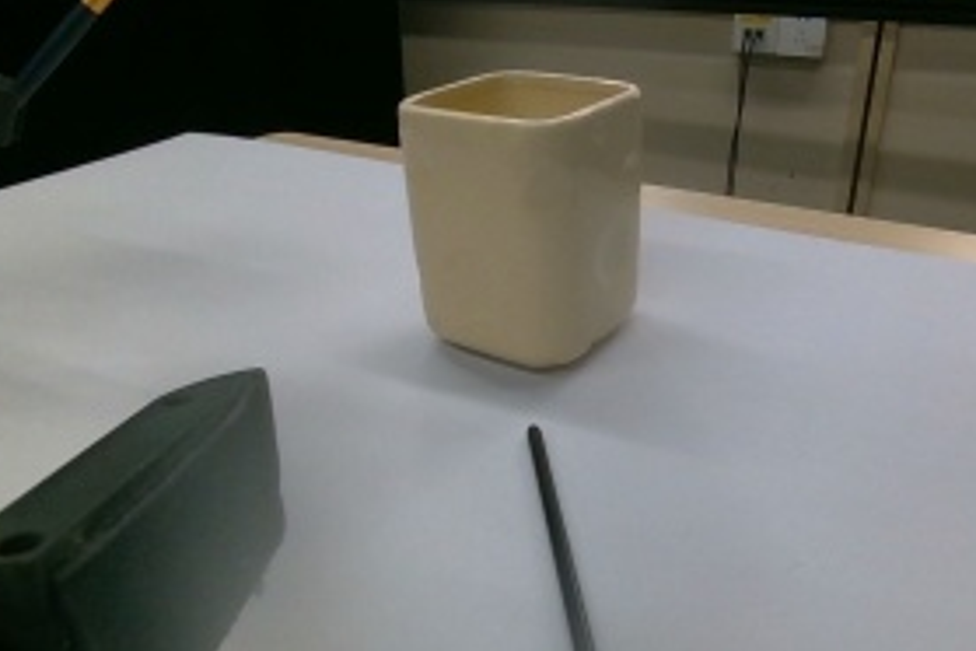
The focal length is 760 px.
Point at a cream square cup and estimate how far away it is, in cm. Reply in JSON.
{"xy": [522, 148], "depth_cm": 27.7}
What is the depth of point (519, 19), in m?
1.639
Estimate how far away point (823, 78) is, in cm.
143.8
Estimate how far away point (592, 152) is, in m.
0.294
